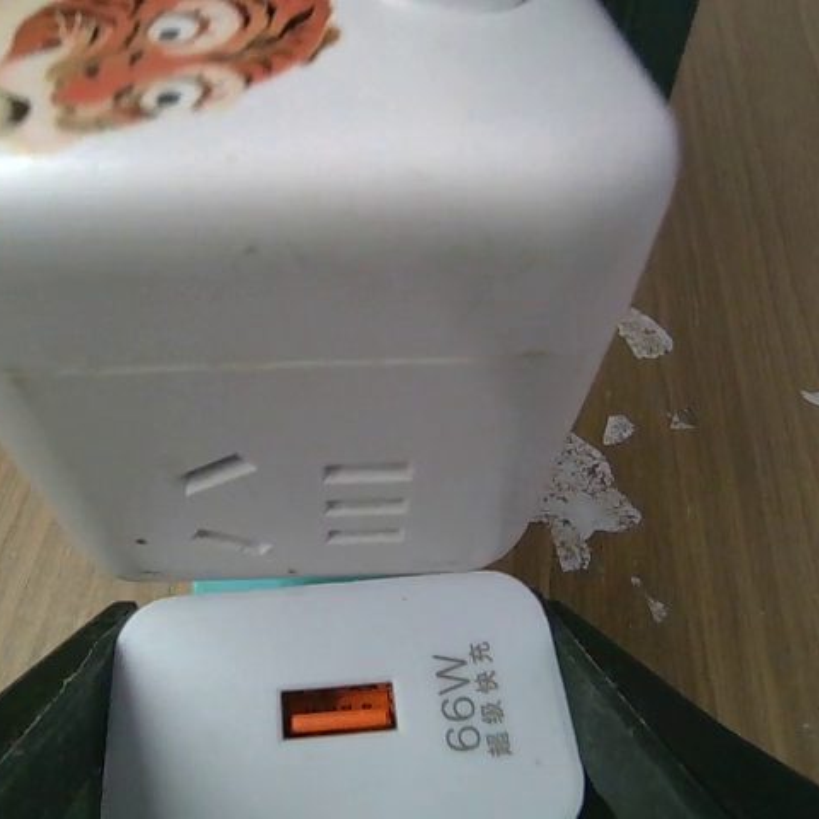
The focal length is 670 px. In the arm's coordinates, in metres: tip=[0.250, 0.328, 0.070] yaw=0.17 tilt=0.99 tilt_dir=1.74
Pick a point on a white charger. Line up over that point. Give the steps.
White charger: at (405, 695)
Where the gripper would land: (337, 641)
Error right in the image ≈ 0.007 m
Error up in the image ≈ -0.010 m
Image right, in the arm's axes = (cos(yaw), sin(yaw)) = (cos(0.17), sin(0.17)) = (0.986, 0.169)
Image up, in the arm's axes = (-sin(yaw), cos(yaw)) = (-0.169, 0.986)
Move = error right × image right + error up × image up = 0.007 × (0.986, 0.169) + (-0.010) × (-0.169, 0.986) = (0.009, -0.009) m
Goal = tip + move = (0.250, 0.328) + (0.009, -0.009) = (0.259, 0.319) m
Length of the move = √(0.009² + (-0.009)²) = 0.013 m
Lined up before the move (within 0.02 m)? 0.013 < 0.02, so yes
